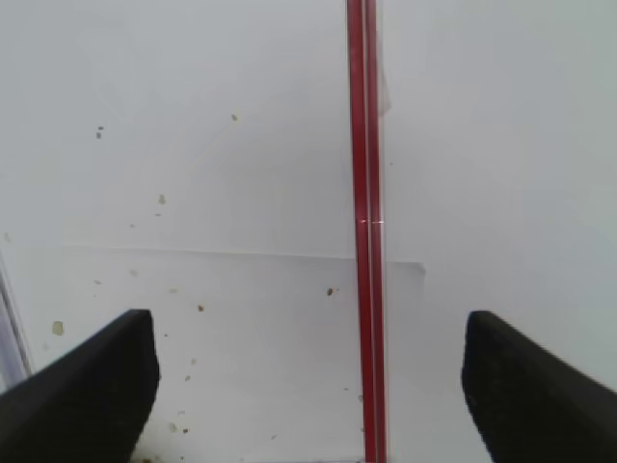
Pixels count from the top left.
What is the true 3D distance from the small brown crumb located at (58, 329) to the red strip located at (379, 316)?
14.5cm
